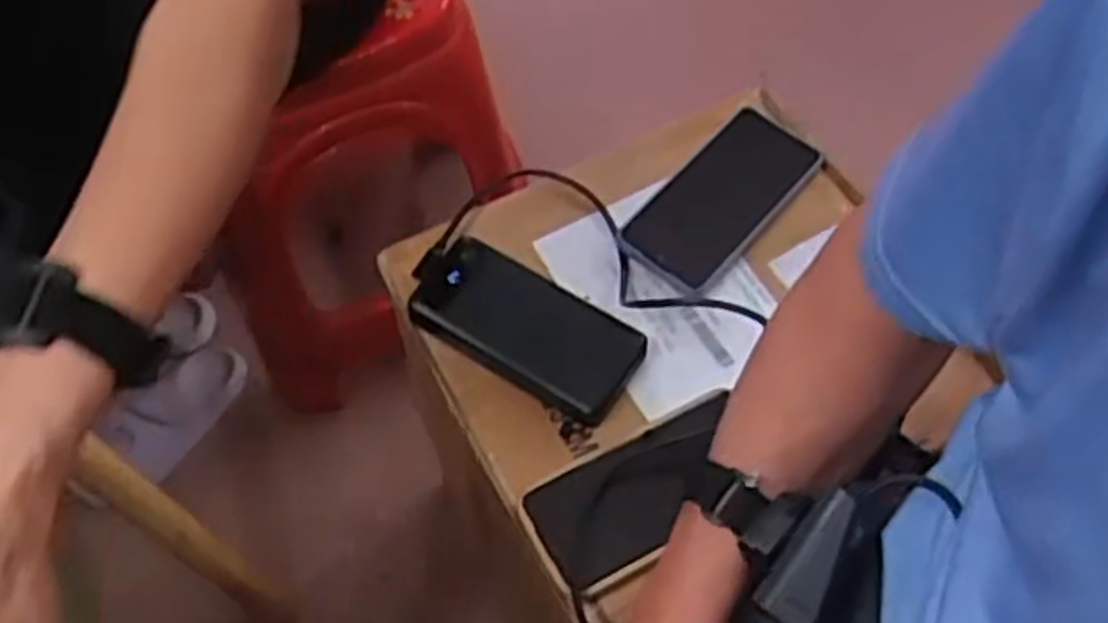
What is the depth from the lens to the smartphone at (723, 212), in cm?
79.9
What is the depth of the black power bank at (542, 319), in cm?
73.5
